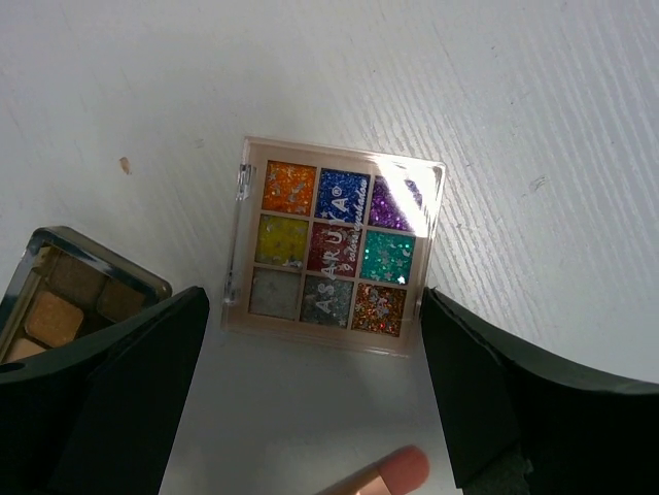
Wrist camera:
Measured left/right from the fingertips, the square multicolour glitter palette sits 0.008 metres right.
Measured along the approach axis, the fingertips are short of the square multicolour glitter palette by 0.019 metres.
